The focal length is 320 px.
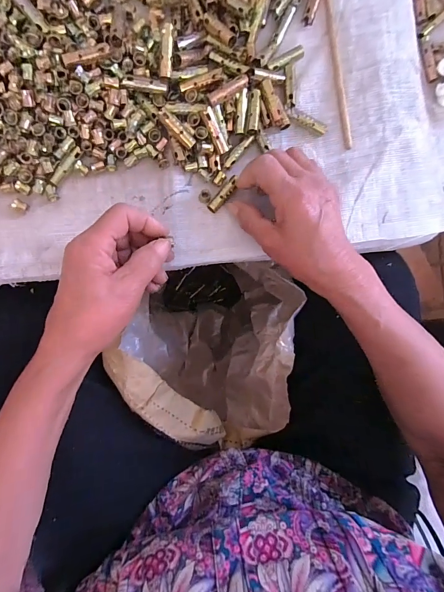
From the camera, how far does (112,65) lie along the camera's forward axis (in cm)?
28.4

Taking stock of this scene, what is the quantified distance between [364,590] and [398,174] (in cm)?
34.1

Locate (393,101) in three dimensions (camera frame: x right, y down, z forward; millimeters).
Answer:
(170, -196, 330)

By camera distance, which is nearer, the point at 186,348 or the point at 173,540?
the point at 173,540

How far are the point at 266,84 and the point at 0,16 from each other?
0.247 metres

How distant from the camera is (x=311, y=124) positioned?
324 millimetres

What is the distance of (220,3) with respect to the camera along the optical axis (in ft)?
0.965

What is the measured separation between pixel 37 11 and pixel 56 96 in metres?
0.074

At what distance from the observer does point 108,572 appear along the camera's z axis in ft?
0.816

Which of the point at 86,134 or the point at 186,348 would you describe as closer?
the point at 86,134

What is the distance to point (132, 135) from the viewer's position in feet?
0.950

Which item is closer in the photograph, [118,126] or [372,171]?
[118,126]

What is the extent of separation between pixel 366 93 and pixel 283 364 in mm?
293

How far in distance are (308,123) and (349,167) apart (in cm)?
6.0

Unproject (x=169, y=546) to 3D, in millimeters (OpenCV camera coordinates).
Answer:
(-41, 189, 249)

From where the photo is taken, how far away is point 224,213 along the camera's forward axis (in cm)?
31.8

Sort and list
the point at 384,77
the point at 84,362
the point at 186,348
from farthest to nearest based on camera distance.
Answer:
the point at 186,348
the point at 384,77
the point at 84,362

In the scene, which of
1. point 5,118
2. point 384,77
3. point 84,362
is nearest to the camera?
point 84,362

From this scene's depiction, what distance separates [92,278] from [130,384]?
0.491ft

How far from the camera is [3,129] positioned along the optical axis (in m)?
0.267

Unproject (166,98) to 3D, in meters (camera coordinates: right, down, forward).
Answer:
(-0.053, -0.187, 0.298)

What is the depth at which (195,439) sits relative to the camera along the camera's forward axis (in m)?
0.391

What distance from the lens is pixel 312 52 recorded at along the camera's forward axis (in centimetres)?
32.0
